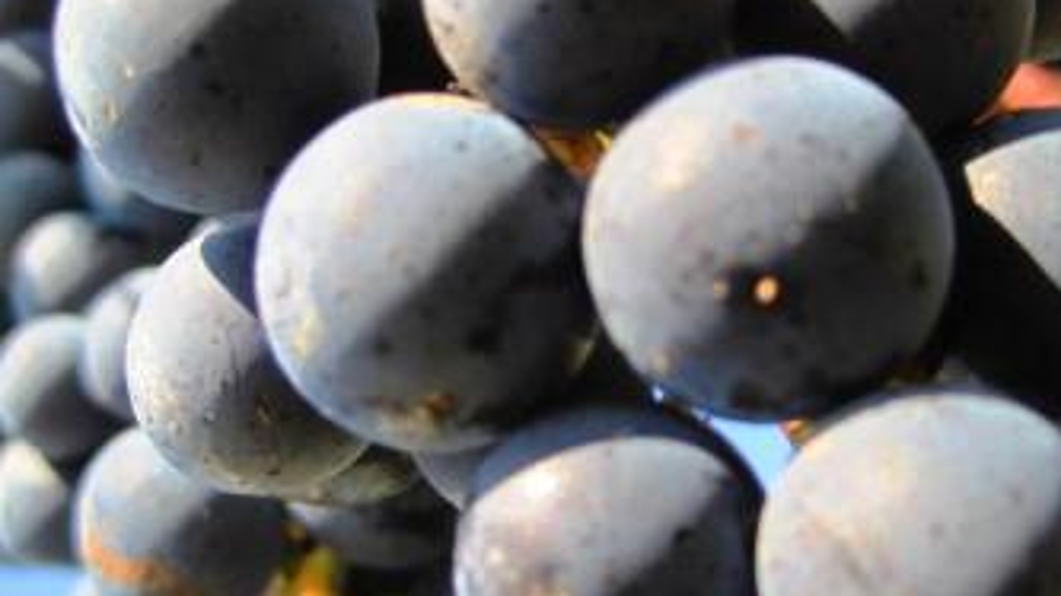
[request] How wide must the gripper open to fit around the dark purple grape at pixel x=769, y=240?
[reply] 0.014 meters
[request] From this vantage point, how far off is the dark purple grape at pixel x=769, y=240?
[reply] 0.111 meters
